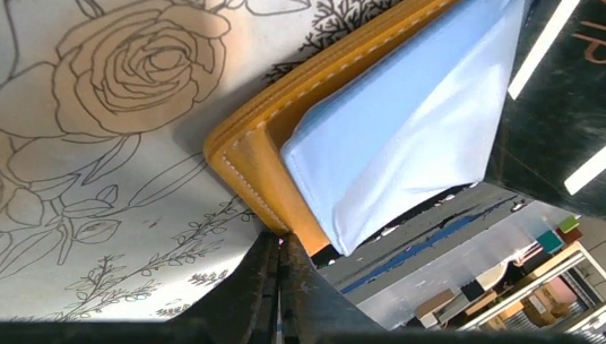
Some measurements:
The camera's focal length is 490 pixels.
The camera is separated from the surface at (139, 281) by 0.13 m.
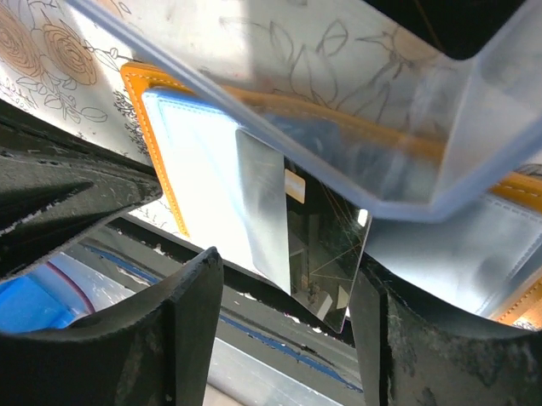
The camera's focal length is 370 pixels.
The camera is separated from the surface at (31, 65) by 0.18 m.
